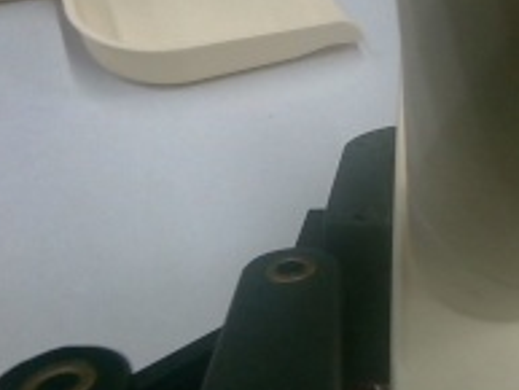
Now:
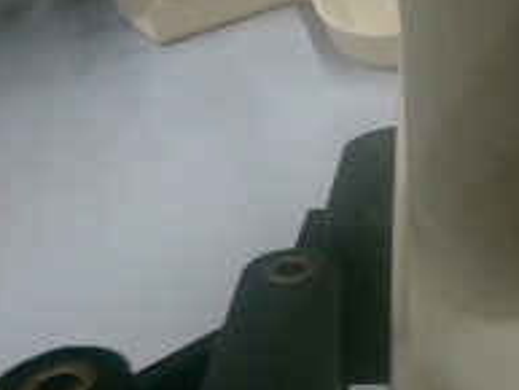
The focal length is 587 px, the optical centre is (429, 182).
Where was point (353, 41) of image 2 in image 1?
[110, 52]
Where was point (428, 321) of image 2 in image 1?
moved
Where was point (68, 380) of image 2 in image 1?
on the gripper
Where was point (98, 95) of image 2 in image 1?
out of view
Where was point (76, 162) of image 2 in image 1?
out of view
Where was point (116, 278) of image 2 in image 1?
out of view
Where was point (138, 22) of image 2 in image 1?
out of view
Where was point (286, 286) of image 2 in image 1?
on the gripper
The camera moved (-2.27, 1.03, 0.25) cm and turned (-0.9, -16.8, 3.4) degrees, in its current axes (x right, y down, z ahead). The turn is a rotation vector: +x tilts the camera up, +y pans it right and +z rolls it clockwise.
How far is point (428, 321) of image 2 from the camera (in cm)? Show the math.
In image 1: it moved, so can't triangulate
Depth by eye ≈ 7.6 cm
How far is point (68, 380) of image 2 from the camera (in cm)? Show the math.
In image 1: it moves with the camera, so can't triangulate
Depth by eye ≈ 5.9 cm
